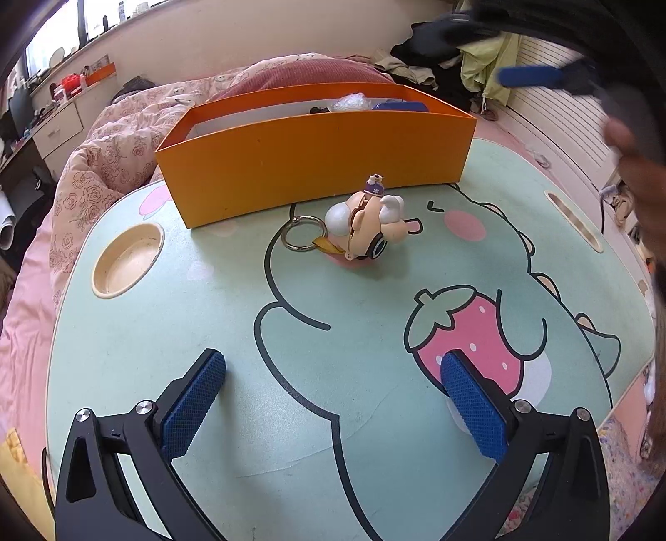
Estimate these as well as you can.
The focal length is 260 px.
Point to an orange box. [316, 167]
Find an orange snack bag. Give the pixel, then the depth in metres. I can't see the orange snack bag here.
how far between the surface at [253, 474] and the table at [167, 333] 0.089 metres or so.
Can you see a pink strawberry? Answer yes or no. yes
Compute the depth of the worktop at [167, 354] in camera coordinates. Roughly 0.114 metres from the viewpoint.
